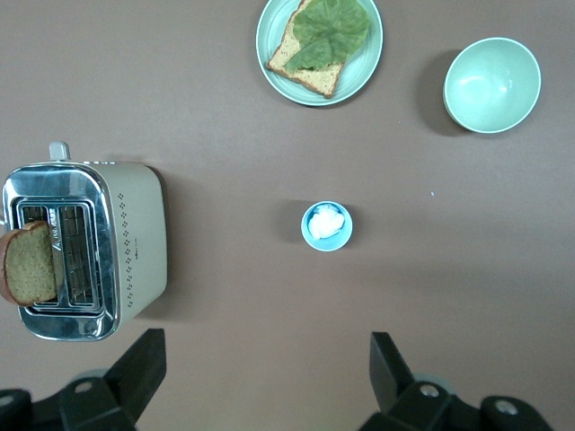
Give the toaster's location relative to the fingertip point as (x, y, z) in cm; axes follow the camera with x forward, y right, z up. Answer: (29.2, -23.9, 7.9)
What would the camera-frame (x forward, y right, z up) coordinates of the sky-blue cup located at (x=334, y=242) be, in cm, if you shifted the origin to the gripper's fingertips? Answer: (38.8, 8.0, 2.5)
